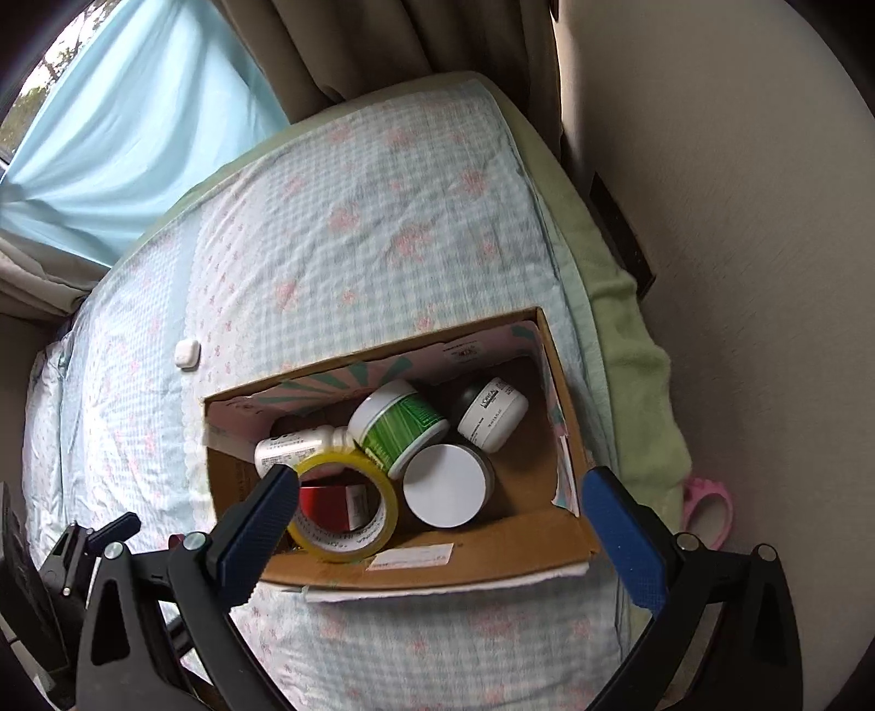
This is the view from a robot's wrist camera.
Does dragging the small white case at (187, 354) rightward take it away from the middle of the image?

no

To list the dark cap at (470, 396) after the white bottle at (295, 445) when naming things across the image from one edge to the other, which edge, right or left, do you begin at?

left

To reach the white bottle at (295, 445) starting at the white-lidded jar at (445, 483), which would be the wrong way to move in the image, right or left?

right

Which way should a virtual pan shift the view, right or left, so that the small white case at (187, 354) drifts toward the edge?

right

